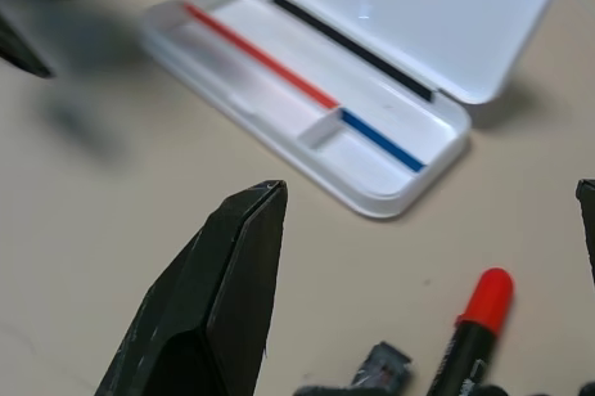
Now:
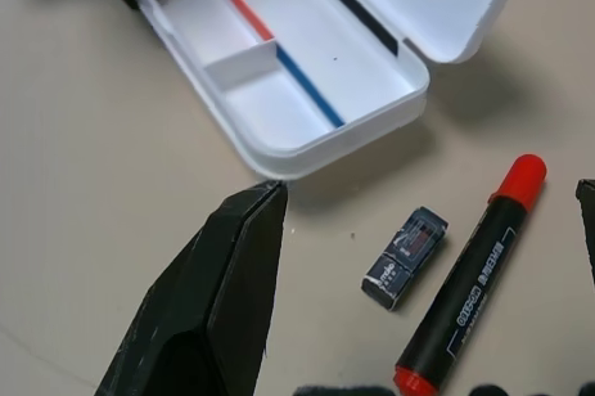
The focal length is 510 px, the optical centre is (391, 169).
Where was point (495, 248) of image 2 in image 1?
[464, 382]
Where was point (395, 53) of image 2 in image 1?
moved
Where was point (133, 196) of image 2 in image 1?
[51, 341]
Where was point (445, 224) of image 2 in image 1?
[408, 354]
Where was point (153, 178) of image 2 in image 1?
[77, 317]
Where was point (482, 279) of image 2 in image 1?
out of view
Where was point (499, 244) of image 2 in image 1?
[468, 377]
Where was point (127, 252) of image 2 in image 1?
out of view
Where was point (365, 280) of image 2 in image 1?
out of view
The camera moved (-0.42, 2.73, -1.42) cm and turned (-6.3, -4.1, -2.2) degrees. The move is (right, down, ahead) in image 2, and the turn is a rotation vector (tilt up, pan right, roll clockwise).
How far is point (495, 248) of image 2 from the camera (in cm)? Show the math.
Match in image 1: (464, 382)
Lens distortion: small
With the camera's turn undone = (464, 382) rotated by (6.3, 4.1, 2.2) degrees = (491, 324)
Parallax in y = 324 - 248 = 76 px
Pixels from centre = 324 - 169 = 155 px
Depth = (focal length * move down - pixels from centre * move ahead) / parallax = (510 * 2.73 - 155 * (-1.42)) / 76 = (1392.3 - (-220.1)) / 76 = 1612.4 / 76 = 21.2 cm
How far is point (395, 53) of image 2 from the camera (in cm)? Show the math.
Match in image 1: it moved, so can't triangulate
Depth: about 25.0 cm
